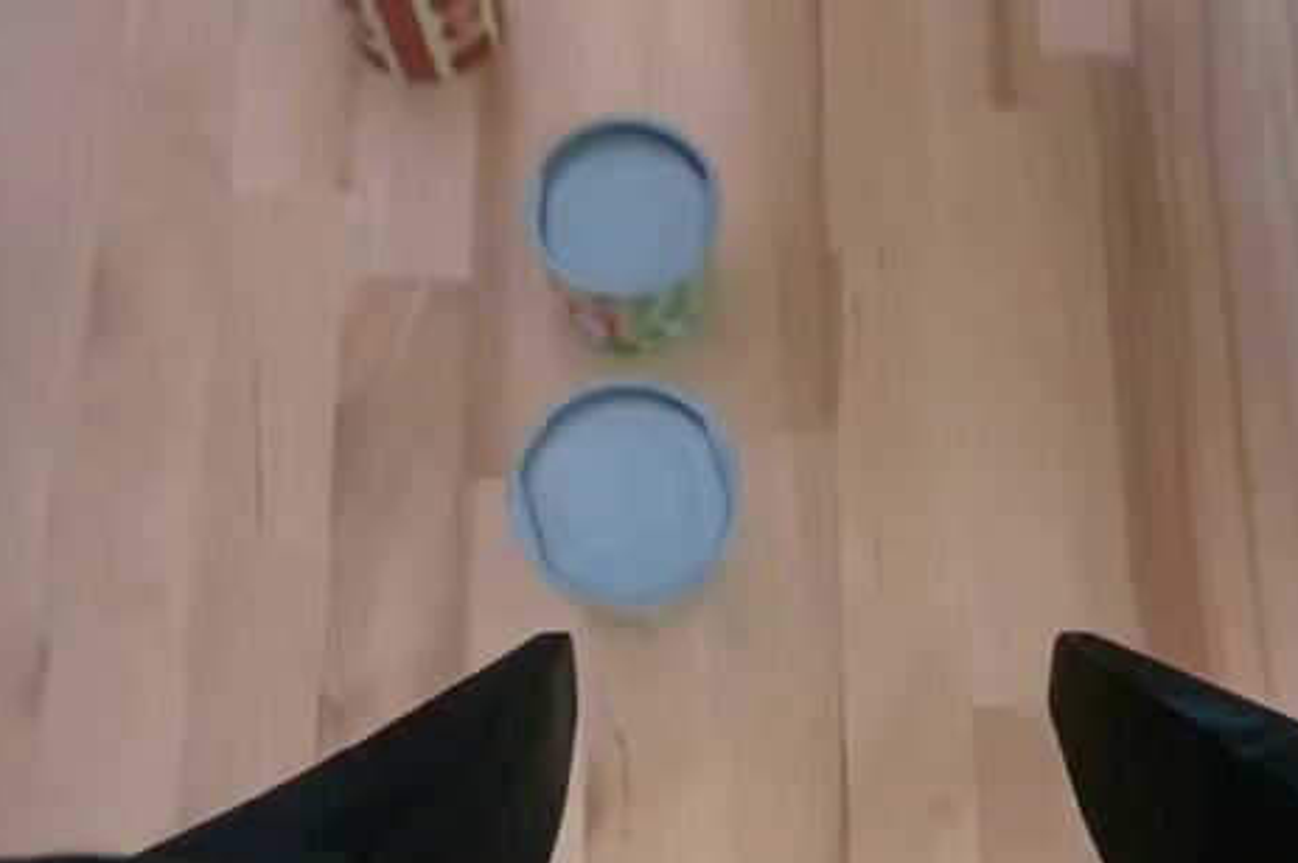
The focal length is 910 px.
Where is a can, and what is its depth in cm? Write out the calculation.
Location: (626, 194)
Opposite edges: (623, 116), (623, 354)
Apparent span = 354 - 116 = 238 px
True span ~ 8.1 cm
Depth = focal length * true span / apparent span = 910 * 8.1 / 238 = 31.0 cm
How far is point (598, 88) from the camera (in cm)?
36.4
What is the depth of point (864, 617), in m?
0.337
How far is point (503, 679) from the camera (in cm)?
9.0
